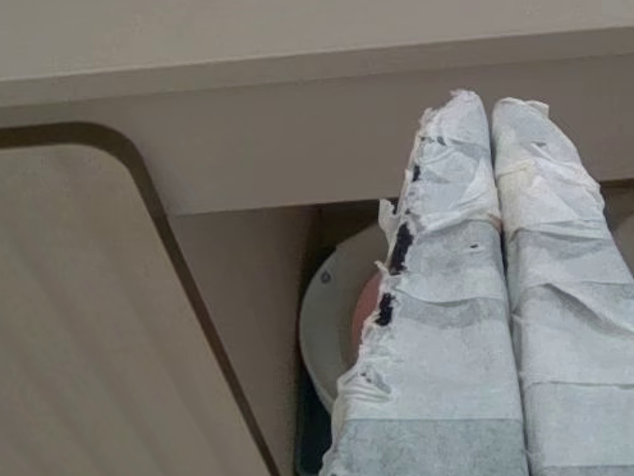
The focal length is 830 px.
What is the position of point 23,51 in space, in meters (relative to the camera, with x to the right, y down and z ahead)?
(-0.133, -0.086, 0.396)

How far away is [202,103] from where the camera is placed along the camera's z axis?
1.260 ft

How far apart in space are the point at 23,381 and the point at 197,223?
165 mm

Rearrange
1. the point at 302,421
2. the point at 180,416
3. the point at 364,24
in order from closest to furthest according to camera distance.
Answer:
1. the point at 364,24
2. the point at 180,416
3. the point at 302,421

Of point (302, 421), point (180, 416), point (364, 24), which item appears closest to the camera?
point (364, 24)

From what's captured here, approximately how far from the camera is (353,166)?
1.368 feet

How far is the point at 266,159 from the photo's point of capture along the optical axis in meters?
0.414

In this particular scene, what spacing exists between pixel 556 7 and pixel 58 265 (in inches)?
11.45

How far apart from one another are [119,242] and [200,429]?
19.0 cm

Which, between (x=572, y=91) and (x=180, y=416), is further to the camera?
(x=180, y=416)

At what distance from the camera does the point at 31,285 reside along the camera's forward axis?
0.482 m

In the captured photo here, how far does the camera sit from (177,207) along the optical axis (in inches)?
17.71

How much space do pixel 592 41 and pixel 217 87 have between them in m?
0.165

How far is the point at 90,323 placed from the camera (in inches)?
19.78

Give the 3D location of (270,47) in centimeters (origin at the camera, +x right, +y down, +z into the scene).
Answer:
(-1.9, -8.3, 36.2)

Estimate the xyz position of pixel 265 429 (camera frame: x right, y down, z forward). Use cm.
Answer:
(-3.5, 13.9, 63.1)

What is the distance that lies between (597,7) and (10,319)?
0.367m

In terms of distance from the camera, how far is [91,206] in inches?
16.86

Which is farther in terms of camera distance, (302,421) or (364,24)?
(302,421)

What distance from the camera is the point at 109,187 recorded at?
1.369 ft

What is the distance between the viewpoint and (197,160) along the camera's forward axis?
0.417 meters

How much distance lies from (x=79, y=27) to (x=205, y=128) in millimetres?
76
